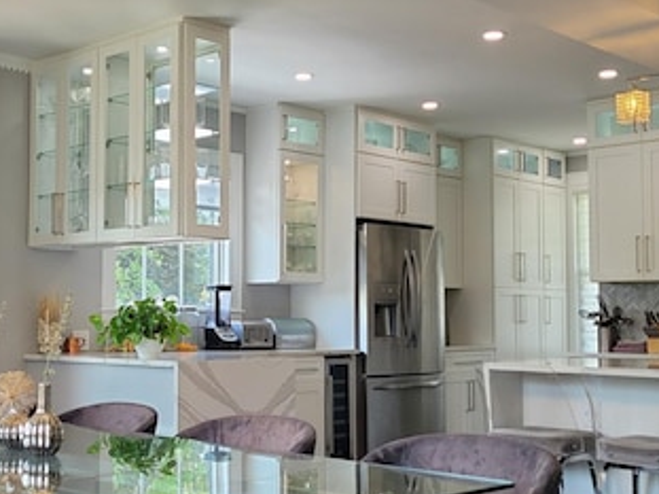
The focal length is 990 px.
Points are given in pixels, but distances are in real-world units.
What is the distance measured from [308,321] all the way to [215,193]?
2292 millimetres

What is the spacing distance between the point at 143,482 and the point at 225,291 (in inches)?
187

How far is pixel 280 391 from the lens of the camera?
5.75 meters

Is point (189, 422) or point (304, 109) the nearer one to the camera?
point (189, 422)

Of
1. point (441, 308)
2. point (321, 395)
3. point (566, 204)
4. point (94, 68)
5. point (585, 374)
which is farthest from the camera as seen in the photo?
point (566, 204)

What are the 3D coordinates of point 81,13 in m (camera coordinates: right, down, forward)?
(-1.19, -1.12, 4.71)

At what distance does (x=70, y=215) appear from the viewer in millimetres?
5320

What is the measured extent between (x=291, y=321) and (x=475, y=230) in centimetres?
209

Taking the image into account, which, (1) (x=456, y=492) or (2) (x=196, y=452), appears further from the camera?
(2) (x=196, y=452)

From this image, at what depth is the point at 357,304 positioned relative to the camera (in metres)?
6.93

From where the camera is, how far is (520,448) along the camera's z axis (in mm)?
2251

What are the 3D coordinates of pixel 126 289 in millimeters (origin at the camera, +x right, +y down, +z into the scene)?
(-1319, 275, 6349)

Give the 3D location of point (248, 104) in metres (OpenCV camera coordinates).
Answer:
(-0.56, -0.98, 6.84)

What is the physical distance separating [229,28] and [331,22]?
1.70ft

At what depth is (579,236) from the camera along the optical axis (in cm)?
935

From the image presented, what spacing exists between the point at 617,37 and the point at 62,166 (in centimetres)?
290

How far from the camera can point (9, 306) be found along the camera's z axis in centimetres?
537

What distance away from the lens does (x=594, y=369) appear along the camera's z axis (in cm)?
433

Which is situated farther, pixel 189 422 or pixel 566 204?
pixel 566 204

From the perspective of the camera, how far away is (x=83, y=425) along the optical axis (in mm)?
3358

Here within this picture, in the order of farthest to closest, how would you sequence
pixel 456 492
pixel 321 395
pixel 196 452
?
pixel 321 395, pixel 196 452, pixel 456 492

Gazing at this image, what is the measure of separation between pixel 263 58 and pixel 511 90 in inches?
73.6

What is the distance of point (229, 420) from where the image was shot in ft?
9.76
